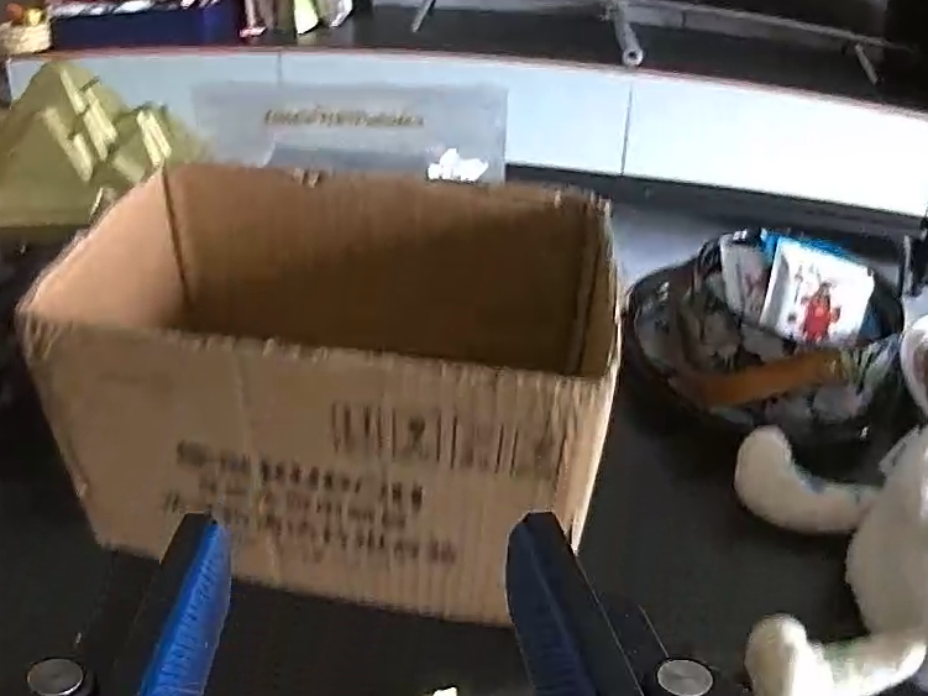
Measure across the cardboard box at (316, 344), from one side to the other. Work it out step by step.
True size ≈ 20.7 cm
Opposite edges: (294, 590), (332, 176)
Size in pixels = √((332 - 294)² + (590 - 176)²) = 416 px
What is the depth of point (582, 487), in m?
0.27
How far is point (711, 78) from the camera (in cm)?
119.9
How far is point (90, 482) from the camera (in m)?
0.34
